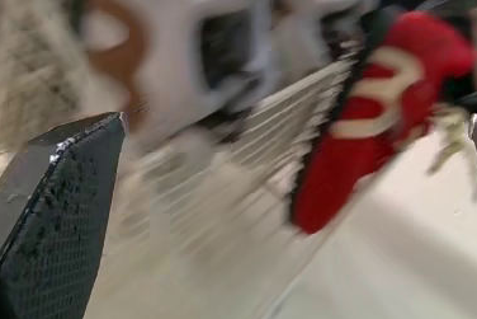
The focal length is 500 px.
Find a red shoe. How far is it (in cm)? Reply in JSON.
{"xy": [385, 104], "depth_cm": 31.2}
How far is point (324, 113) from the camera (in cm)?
33.0
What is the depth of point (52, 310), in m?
0.07
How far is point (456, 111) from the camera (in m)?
0.33
